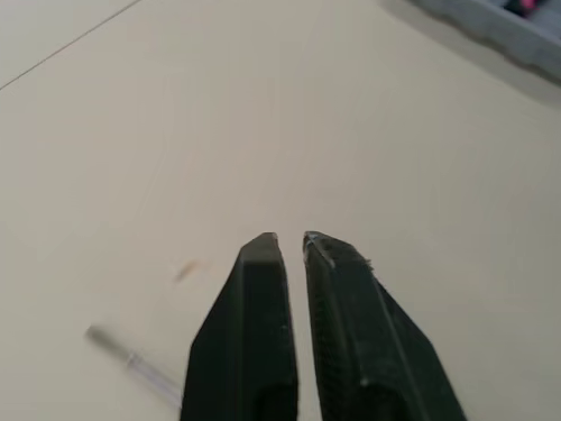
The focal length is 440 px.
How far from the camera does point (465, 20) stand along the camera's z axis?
0.740 feet

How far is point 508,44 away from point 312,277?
0.619ft

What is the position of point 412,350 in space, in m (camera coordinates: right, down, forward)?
(0.019, 0.020, 0.066)

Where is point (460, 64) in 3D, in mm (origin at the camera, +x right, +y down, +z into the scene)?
(89, -72, 221)

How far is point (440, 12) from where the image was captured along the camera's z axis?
0.234 m

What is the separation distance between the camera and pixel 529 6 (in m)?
0.212

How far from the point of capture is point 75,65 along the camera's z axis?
0.257 metres

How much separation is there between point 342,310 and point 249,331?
15 millimetres

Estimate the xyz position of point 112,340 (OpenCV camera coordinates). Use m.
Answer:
(-0.068, 0.053, 0.177)

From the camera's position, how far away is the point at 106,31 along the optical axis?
0.268 metres

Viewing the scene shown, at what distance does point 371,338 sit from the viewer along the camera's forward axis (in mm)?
65

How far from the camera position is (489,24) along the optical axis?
21.6 centimetres

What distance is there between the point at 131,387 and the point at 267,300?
0.409 feet

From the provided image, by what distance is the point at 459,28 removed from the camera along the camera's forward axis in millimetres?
230

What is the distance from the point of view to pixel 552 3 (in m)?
0.218
